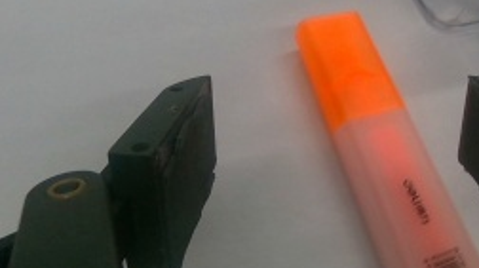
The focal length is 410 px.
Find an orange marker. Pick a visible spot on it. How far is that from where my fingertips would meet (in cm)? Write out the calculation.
Where the fingertips would meet: pixel (333, 106), depth ≈ 11.2 cm
Orange marker: pixel (379, 156), depth ≈ 11.8 cm
Forward = object depth − fingertip depth = 11.8 − 11.2 = 0.6 cm
Right of the fingertips ≈ 1.4 cm
Down from the fingertips ≈ 1.5 cm
Total distance = √(forward² + right² + down²) = √(0.6² + 1.4² + 1.5²) = 2.1 cm
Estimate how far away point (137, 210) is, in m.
0.067
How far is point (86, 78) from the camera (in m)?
0.133
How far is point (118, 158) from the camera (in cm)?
6.5
